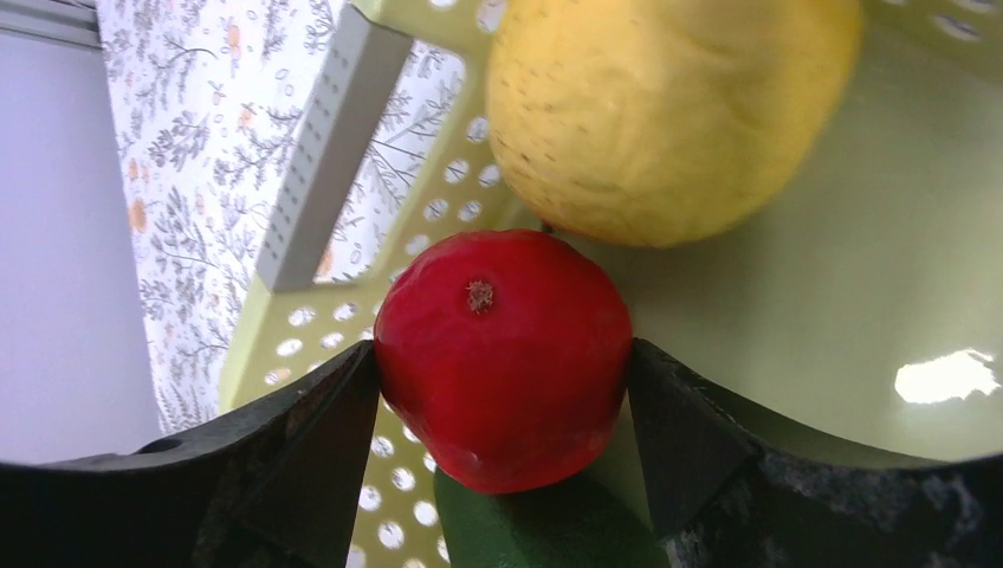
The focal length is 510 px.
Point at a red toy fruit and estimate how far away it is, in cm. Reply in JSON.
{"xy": [503, 331], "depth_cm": 11.5}
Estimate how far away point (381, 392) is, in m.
0.14
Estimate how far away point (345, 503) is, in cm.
11.6
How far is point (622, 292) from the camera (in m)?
0.17
